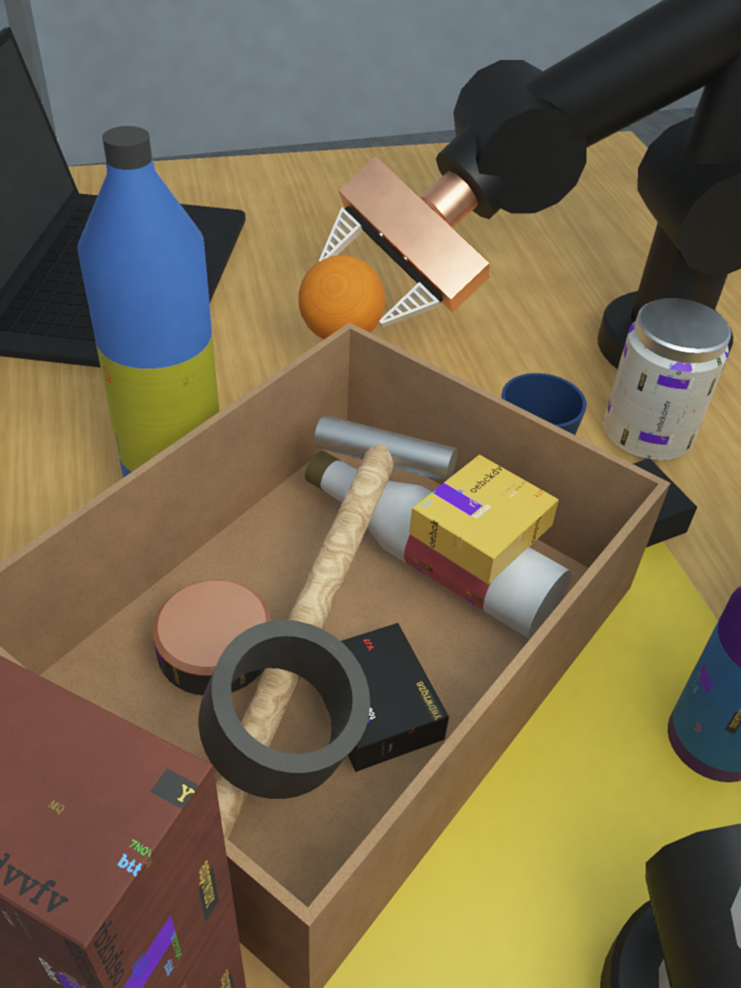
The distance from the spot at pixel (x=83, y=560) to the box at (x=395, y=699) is 237 mm.
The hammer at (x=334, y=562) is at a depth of 673 mm.
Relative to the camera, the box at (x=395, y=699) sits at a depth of 642 mm.
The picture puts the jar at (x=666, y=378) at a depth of 805 mm.
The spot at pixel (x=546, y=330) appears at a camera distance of 1016 mm.
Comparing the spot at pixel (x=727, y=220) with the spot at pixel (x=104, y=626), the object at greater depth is the spot at pixel (x=727, y=220).
